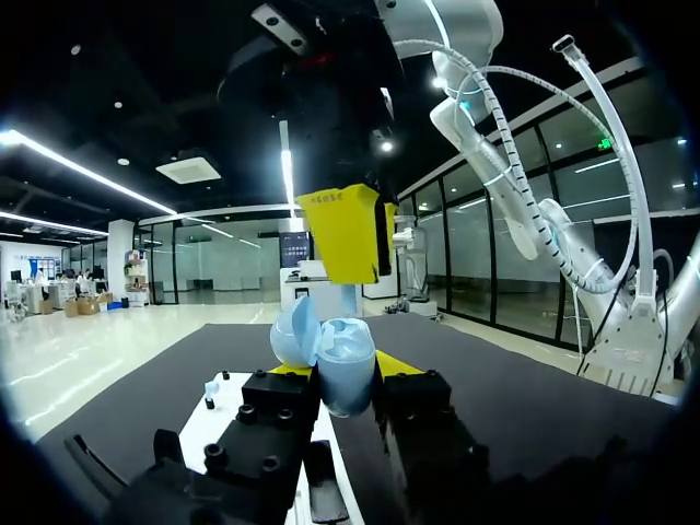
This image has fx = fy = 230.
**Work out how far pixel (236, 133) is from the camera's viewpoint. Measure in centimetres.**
242.6 cm, roughly.

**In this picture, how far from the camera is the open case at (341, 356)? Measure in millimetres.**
I'd say 93 mm.

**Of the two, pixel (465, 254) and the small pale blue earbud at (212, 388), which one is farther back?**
Probably pixel (465, 254).

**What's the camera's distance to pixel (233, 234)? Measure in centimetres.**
448.9 cm from the camera.

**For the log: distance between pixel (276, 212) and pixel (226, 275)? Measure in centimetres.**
My estimate is 170.8 cm.

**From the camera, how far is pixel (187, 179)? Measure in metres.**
3.003 m, roughly.

